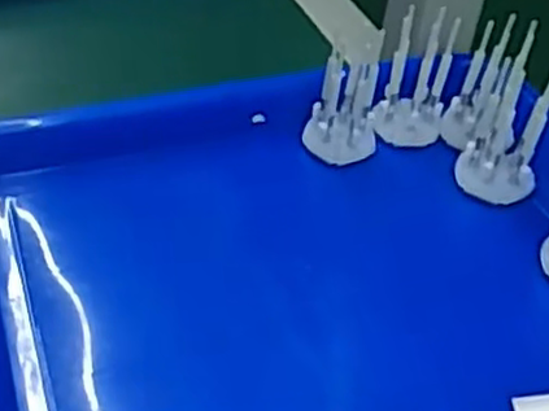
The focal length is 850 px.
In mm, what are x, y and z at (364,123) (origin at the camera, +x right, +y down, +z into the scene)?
(47, -45, 478)

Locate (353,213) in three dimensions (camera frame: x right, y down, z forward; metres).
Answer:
(0.042, 0.004, 0.490)

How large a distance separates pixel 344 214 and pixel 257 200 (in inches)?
1.93

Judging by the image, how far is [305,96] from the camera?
0.486 metres

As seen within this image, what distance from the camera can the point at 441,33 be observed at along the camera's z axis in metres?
0.472

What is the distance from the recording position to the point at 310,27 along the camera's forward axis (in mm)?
699

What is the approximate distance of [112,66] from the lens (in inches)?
26.72

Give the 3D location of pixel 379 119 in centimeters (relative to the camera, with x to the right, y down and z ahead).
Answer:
(5.7, -4.9, 49.5)

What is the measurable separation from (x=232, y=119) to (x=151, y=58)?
0.720ft

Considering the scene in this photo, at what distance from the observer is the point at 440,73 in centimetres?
48.6

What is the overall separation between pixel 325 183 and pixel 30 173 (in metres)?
0.164

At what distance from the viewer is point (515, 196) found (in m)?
0.466

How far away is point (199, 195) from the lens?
1.605 feet

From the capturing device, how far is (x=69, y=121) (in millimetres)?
448

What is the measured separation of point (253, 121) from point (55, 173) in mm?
117

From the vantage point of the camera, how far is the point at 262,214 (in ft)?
1.623
